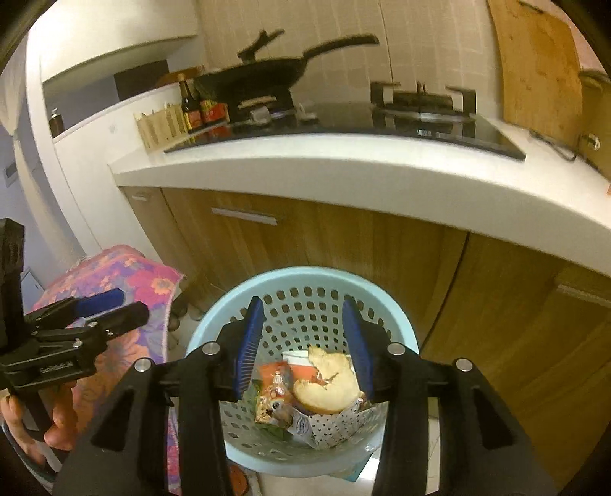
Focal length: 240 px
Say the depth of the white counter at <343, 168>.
About 203 mm
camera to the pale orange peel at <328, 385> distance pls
About 332 mm
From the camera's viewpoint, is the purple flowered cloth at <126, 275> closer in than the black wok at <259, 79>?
Yes
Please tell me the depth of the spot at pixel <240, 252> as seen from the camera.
About 444 mm
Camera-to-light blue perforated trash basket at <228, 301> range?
About 311 mm
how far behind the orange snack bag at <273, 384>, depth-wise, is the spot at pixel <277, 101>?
About 201 mm
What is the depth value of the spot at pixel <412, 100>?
About 329 mm
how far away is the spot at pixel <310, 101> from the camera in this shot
About 739 mm
